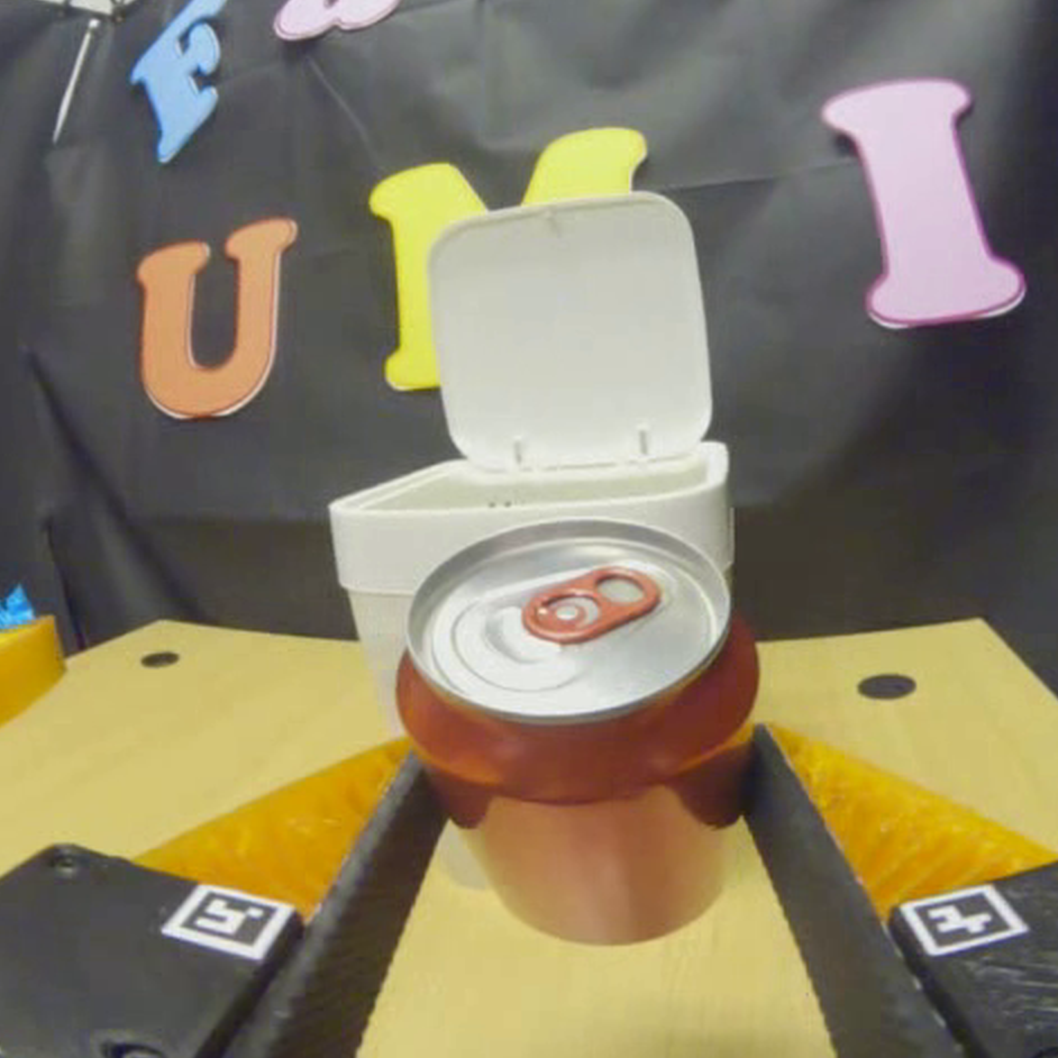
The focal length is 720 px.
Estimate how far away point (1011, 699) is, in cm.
49.0
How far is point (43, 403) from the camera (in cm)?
93.7
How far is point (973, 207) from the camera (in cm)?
60.0
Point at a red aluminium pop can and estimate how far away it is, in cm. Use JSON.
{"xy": [578, 677], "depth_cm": 10.3}
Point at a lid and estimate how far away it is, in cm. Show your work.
Pixel: (567, 279)
Opposite edges: (436, 349), (704, 319)
Size in pixels = sqrt((704 - 436)**2 + (349 - 319)**2) = 270 px
True size ~ 18.4 cm
Distance from the camera = focal length * true size / size in pixels = 720 * 18.4 / 270 = 49.1 cm
